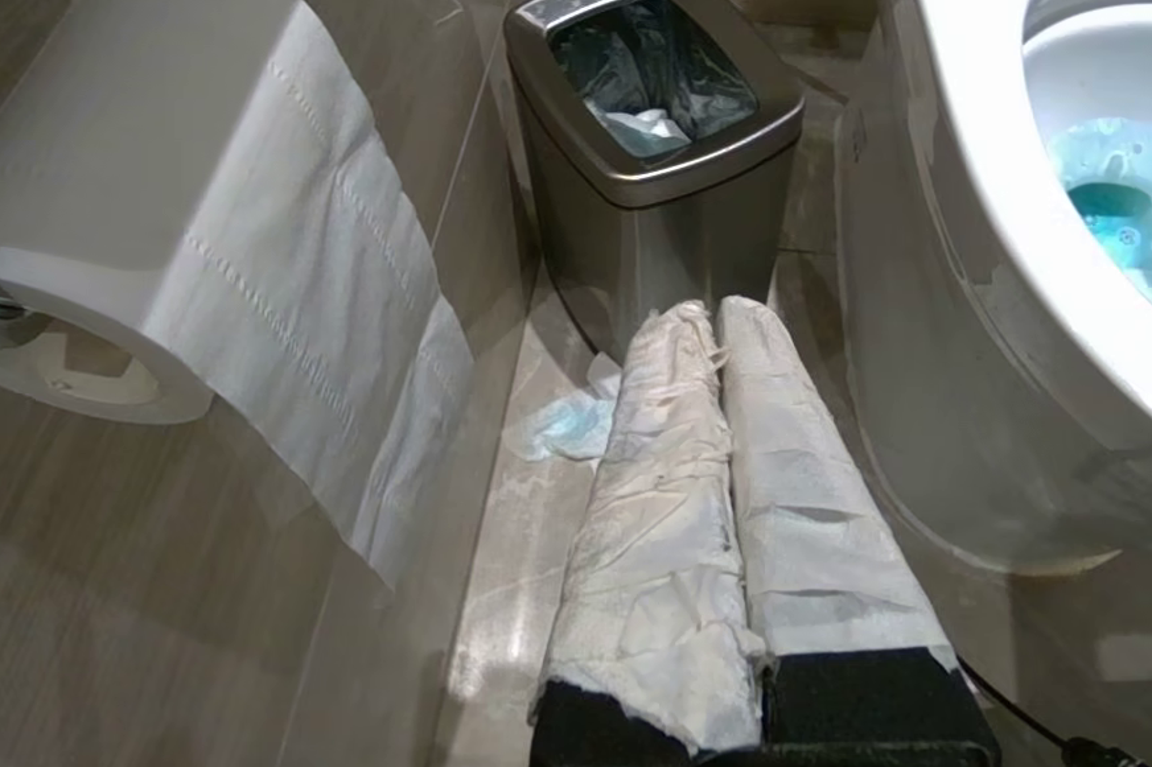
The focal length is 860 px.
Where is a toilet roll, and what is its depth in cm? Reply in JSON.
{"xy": [172, 201], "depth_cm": 18.7}
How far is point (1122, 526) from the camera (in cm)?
51.0
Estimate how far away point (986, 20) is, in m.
0.494
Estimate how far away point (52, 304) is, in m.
0.171
